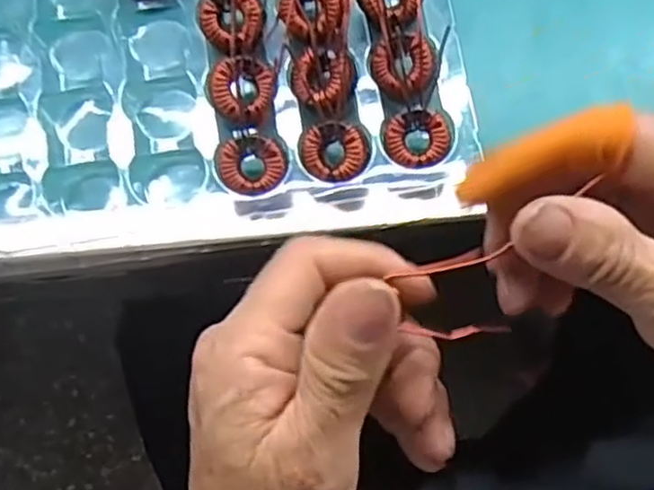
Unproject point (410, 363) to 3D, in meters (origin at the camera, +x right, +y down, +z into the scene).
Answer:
(0.028, 0.039, 0.225)

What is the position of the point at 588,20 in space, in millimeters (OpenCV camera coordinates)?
(120, -101, 329)

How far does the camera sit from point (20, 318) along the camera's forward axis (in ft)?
3.39

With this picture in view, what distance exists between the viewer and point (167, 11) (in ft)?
1.11

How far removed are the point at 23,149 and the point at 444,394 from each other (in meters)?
0.21

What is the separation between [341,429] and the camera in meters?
0.19

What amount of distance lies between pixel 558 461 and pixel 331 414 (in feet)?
0.97

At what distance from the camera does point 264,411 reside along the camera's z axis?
199 millimetres

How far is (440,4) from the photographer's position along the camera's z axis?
1.029 ft

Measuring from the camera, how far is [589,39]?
326mm

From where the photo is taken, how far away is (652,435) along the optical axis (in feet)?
1.27

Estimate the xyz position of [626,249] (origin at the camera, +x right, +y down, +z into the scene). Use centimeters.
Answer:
(8.6, 0.1, 19.7)

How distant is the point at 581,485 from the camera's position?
0.41m

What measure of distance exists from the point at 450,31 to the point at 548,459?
275mm

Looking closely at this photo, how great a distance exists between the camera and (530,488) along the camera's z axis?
1.410 feet

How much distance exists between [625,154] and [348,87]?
0.445ft
